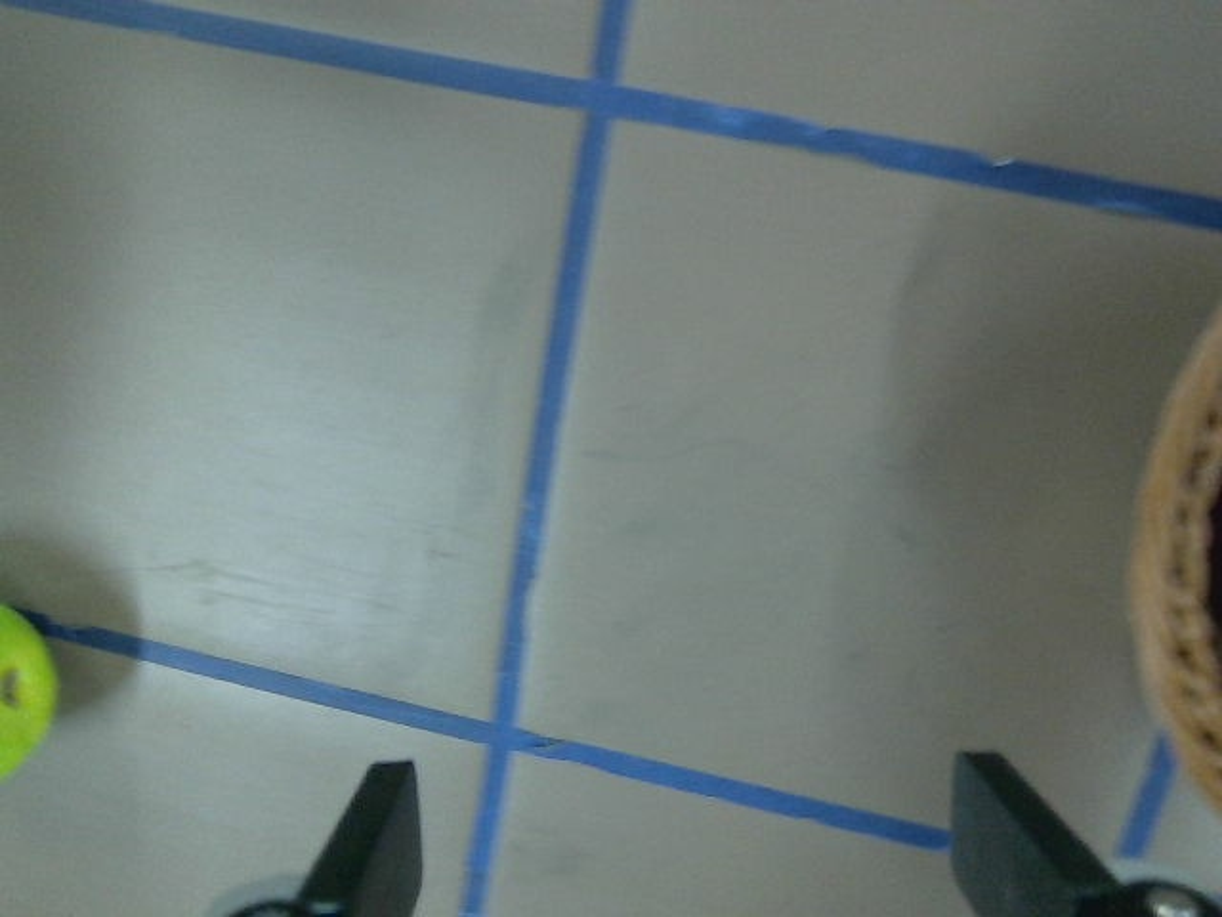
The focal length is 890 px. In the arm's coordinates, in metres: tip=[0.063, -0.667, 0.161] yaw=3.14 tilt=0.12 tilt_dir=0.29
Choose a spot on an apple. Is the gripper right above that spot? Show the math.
Apple: at (27, 669)
Where the gripper would land: (702, 551)
Offset right in the image ≈ -0.255 m
Offset up in the image ≈ -0.041 m
Image right, in the arm's axes = (cos(yaw), sin(yaw)) = (cos(3.14), sin(3.14)) = (-1.000, 0.002)
Image up, in the arm's axes = (-sin(yaw), cos(yaw)) = (-0.002, -1.000)
Move = offset right × image right + offset up × image up = -0.255 × (-1.000, 0.002) + (-0.041) × (-0.002, -1.000) = (0.255, 0.040) m
Target = tip + move = (0.063, -0.667) + (0.255, 0.040) = (0.318, -0.627) m
Length of the move = √(0.255² + 0.040²) = 0.258 m
Lined up (within 0.02 m)? 0.258 ≥ 0.02, so no
